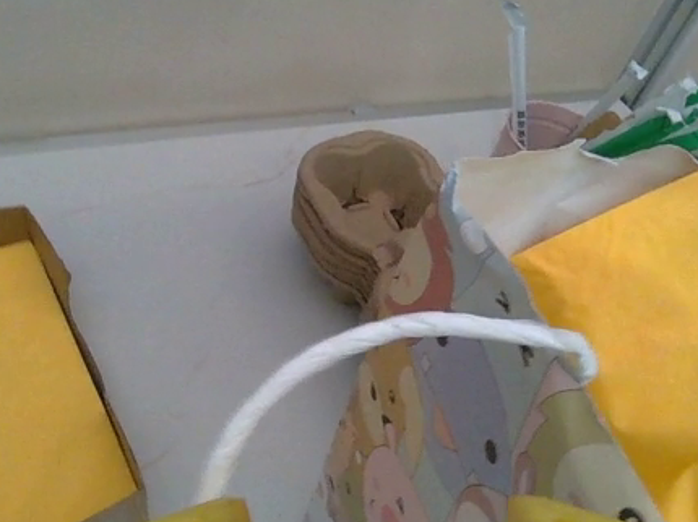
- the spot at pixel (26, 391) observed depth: 356mm.
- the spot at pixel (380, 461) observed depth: 223mm.
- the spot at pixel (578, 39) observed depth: 749mm.
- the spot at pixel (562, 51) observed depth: 753mm.
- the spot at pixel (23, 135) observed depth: 541mm.
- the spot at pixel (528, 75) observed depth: 758mm.
